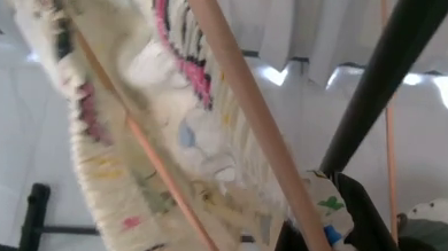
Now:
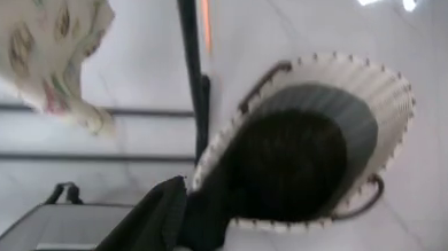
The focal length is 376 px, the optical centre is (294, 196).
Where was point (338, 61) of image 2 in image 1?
out of view
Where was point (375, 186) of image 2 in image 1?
out of view
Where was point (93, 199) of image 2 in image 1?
out of view
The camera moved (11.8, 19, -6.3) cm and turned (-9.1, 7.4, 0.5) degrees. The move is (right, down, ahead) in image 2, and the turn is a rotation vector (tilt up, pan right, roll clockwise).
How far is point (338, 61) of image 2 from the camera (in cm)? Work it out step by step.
Same point in image 1: out of view, so can't triangulate
Estimated depth ≈ 80.2 cm
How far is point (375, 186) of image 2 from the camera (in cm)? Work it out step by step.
Same point in image 1: out of view, so can't triangulate
Estimated depth ≈ 76.7 cm
